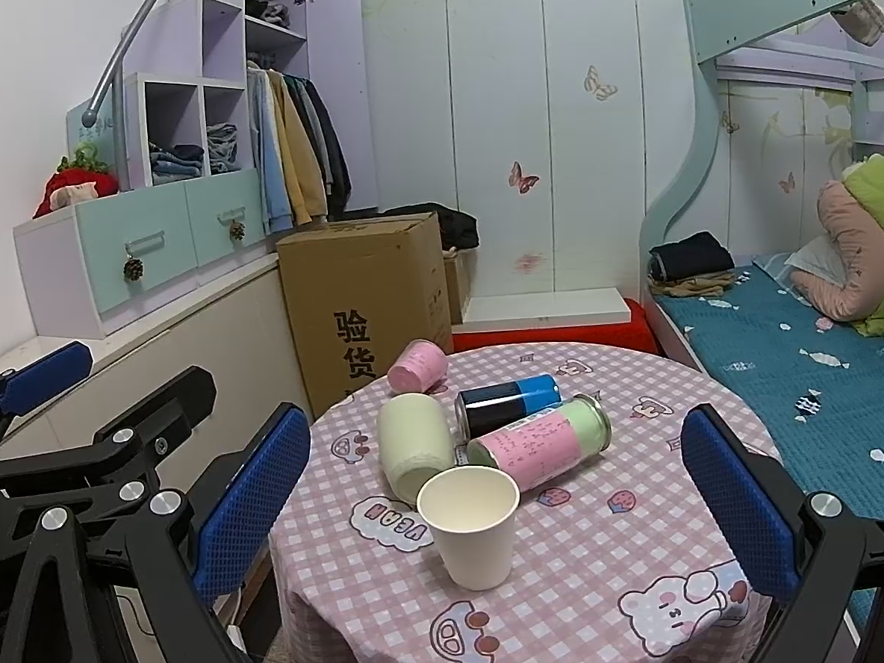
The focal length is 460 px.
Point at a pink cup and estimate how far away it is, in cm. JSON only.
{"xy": [419, 366], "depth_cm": 61.1}
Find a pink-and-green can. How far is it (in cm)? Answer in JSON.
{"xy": [543, 440], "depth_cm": 40.8}
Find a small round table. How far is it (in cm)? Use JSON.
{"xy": [590, 614], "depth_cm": 26.9}
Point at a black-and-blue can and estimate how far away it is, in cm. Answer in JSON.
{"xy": [510, 398], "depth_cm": 48.8}
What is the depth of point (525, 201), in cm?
189.2
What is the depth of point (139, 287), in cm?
83.4
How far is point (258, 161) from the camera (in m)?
1.340
